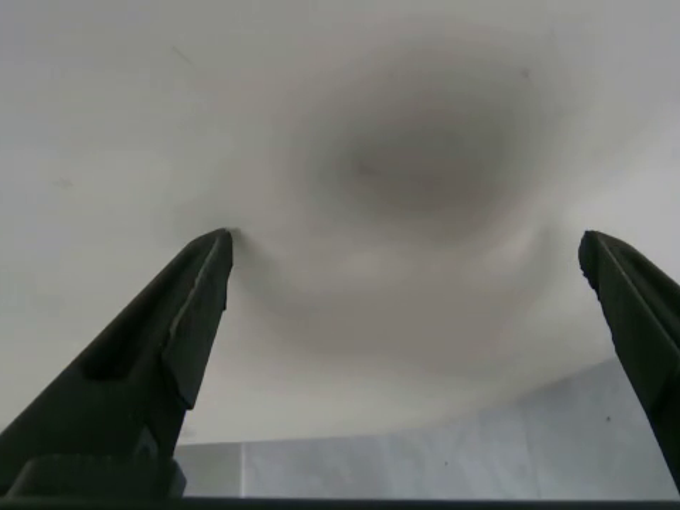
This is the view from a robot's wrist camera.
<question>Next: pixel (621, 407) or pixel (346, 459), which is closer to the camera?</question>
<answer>pixel (621, 407)</answer>
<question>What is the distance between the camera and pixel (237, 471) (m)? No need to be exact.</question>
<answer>0.88 meters</answer>
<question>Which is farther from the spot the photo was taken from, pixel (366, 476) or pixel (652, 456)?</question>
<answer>pixel (366, 476)</answer>
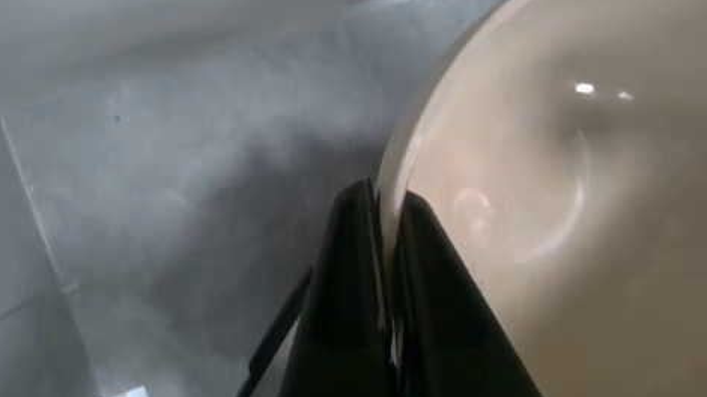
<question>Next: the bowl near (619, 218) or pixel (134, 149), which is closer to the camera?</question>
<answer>the bowl near (619, 218)</answer>
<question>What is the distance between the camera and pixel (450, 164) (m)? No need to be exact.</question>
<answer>0.16 meters</answer>
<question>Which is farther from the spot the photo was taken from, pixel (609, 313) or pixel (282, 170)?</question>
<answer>pixel (282, 170)</answer>
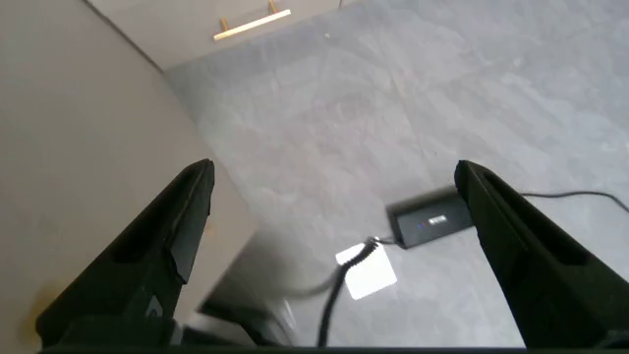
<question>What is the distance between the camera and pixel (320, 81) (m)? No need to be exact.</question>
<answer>0.83 meters</answer>
